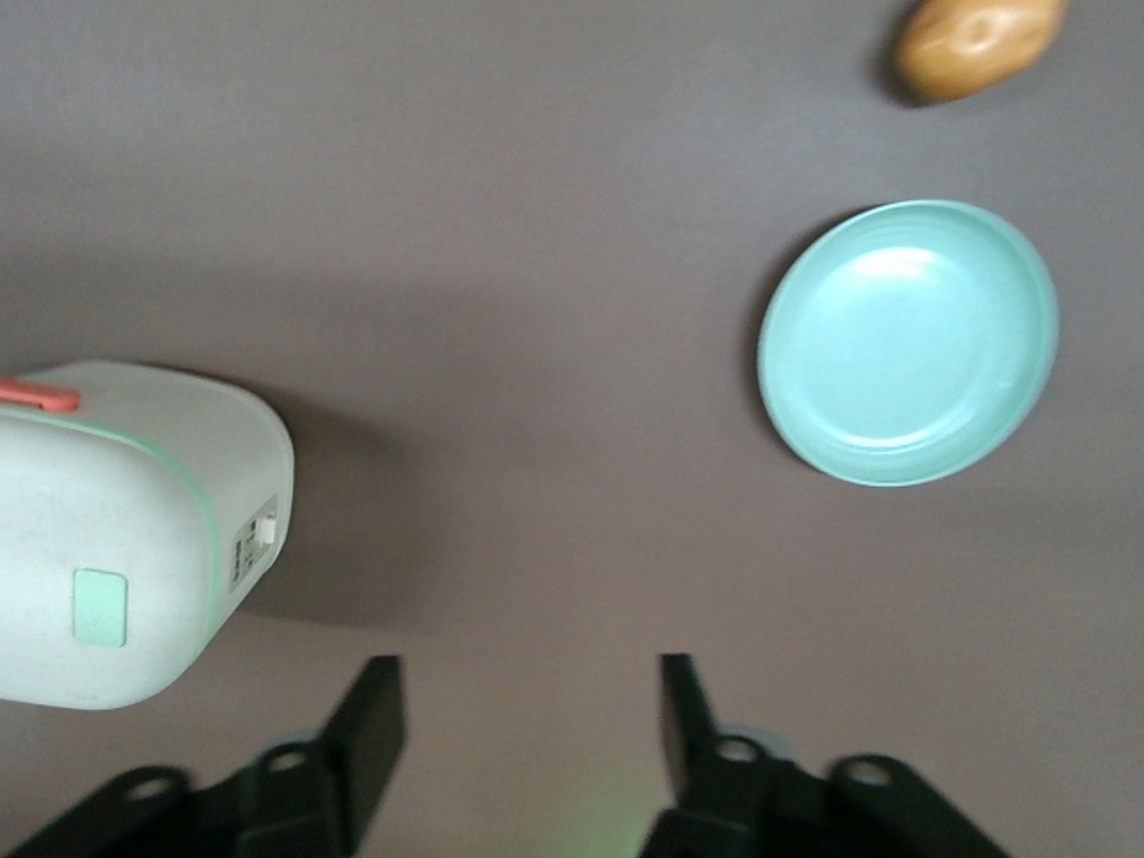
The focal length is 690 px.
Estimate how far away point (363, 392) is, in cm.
50.1
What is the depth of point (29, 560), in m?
0.340
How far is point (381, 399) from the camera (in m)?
0.503
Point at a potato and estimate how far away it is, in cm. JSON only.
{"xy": [958, 45], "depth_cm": 39.1}
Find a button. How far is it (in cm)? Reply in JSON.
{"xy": [100, 590], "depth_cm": 34.7}
